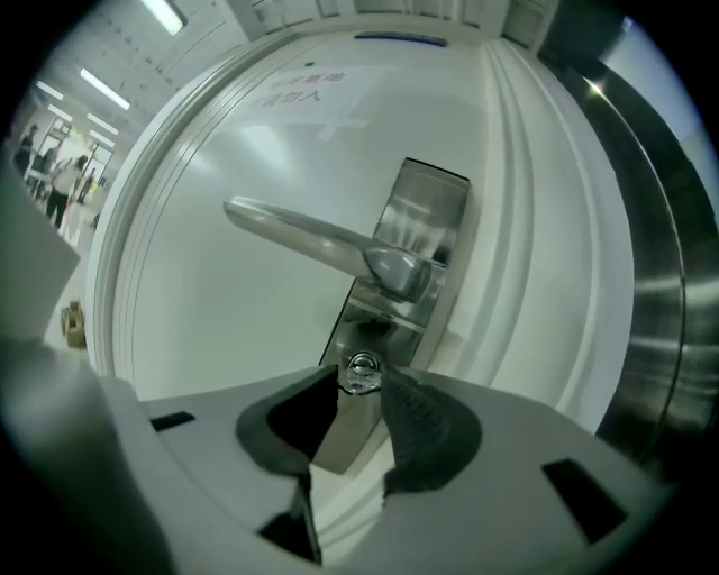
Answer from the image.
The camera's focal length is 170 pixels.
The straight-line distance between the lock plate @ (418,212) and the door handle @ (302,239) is 11 centimetres.
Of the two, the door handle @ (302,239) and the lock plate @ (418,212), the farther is the lock plate.
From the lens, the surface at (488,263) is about 11 centimetres away.
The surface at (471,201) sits 14 centimetres from the camera.
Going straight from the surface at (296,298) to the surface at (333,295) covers 4 centimetres.
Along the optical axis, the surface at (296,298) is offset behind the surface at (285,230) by 7 centimetres.
